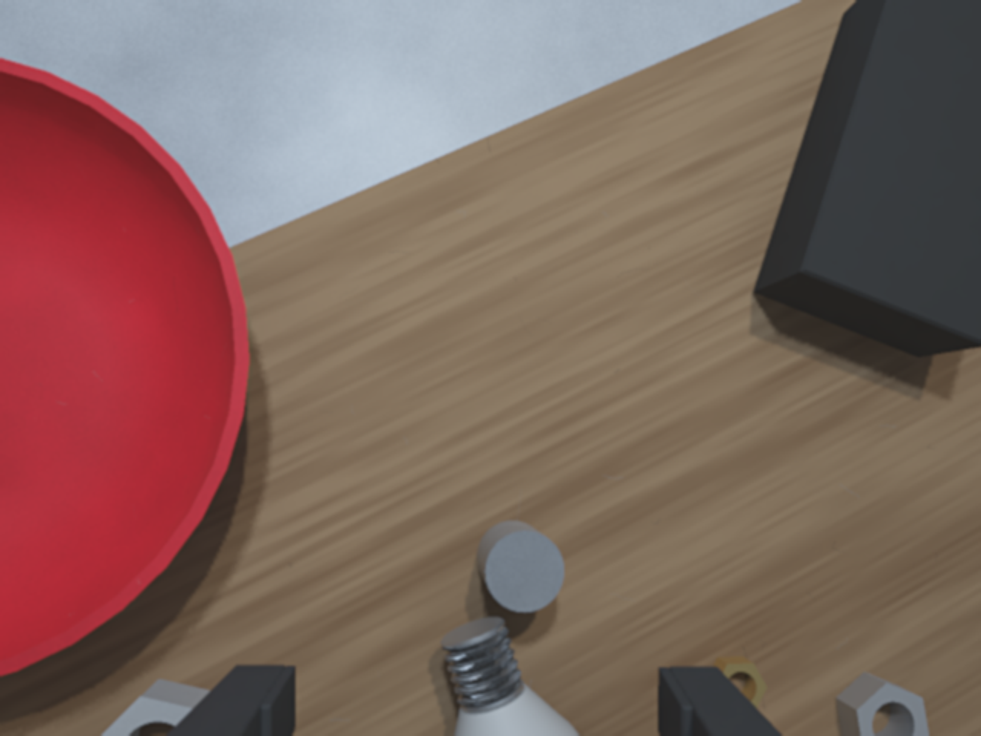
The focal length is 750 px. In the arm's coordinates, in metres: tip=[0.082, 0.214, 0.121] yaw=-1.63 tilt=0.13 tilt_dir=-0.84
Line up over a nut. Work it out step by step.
Nut: at (750, 673)
Spot straight below the gripper: (463, 645)
Offset right in the picture ≈ 0.079 m
Offset up in the picture ≈ -0.013 m
Picture right, in the arm's axes = (cos(yaw), sin(yaw)) = (cos(-1.63), sin(-1.63)) = (-0.059, -0.998)
Picture up, in the arm's axes = (-sin(yaw), cos(yaw)) = (0.998, -0.059)
Move = offset right × picture right + offset up × picture up = 0.079 × (-0.059, -0.998) + (-0.013) × (0.998, -0.059) = (-0.018, -0.078) m
New position = tip + move = (0.082, 0.214) + (-0.018, -0.078) = (0.064, 0.136) m
Length of the move = √((-0.018)² + (-0.078)²) = 0.080 m
Already lined up (within 0.02 m)? 0.080 ≥ 0.02, so no
